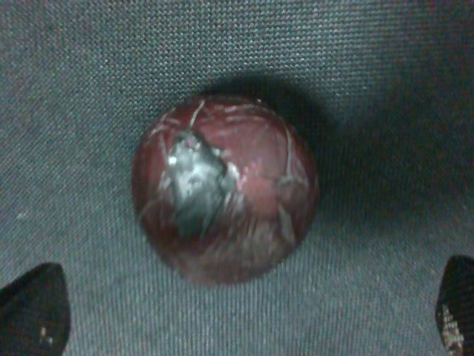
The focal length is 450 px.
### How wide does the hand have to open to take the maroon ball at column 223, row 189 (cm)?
5.3

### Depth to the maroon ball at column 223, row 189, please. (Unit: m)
0.119

